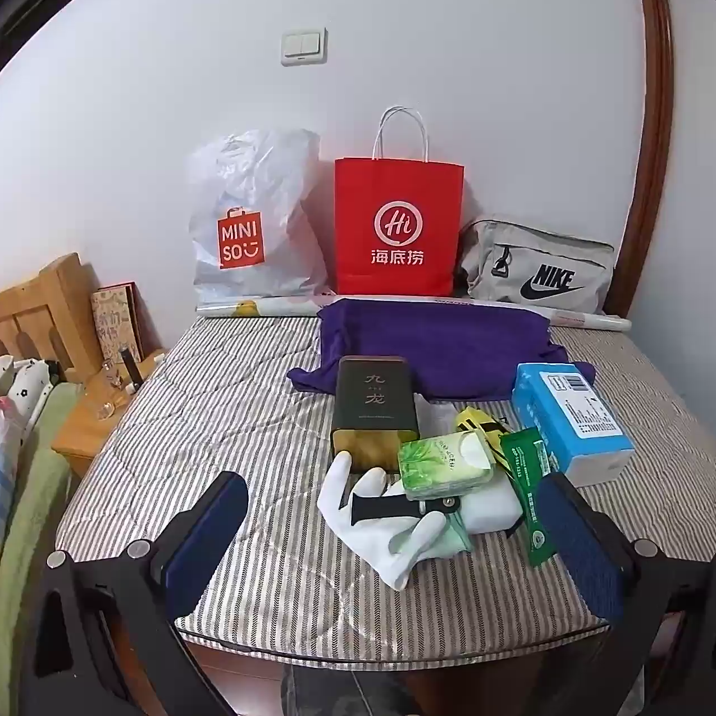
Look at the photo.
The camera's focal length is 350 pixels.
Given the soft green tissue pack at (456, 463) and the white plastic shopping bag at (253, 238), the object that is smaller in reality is the soft green tissue pack.
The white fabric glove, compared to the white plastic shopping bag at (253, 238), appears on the right side in the image.
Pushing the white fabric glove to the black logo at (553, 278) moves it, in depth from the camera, farther
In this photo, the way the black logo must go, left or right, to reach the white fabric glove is left.
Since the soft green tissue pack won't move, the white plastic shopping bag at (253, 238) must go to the right in the image to meet it.
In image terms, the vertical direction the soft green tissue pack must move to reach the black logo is up.
